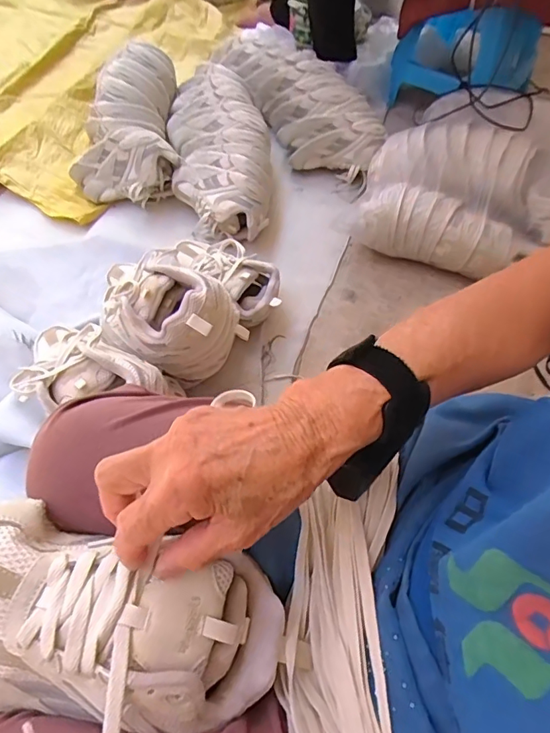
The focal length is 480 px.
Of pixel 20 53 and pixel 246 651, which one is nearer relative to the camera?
pixel 246 651

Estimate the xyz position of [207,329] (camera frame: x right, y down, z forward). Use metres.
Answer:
(-0.081, -0.045, 0.585)

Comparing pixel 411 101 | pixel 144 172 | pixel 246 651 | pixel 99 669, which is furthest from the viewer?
pixel 411 101

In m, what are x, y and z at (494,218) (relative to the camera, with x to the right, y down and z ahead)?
(0.442, -0.299, 0.979)

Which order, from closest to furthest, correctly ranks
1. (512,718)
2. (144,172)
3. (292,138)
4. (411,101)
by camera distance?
(512,718)
(144,172)
(292,138)
(411,101)

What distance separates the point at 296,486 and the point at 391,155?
916 mm

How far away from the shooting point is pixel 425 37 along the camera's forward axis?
133.4cm

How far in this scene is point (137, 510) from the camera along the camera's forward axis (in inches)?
9.58

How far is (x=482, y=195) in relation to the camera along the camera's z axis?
0.98m

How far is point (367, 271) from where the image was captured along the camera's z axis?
3.276 ft

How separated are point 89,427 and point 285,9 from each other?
4.666 feet

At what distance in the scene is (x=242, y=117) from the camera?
1044 mm

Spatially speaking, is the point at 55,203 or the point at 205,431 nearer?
the point at 205,431

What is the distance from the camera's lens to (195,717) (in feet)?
0.90

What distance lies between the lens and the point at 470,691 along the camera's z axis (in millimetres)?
247

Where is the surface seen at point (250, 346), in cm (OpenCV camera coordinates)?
(-4.5, -3.6, 88.2)

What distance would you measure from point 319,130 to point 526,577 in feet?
3.55

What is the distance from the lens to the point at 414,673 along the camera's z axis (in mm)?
272

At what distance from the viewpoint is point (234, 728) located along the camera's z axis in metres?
0.29

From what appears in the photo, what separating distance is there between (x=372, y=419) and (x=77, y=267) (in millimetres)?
912

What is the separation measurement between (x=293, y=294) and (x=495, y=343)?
0.70 m

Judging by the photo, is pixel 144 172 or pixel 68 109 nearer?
pixel 144 172

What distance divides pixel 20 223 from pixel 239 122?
0.54 meters
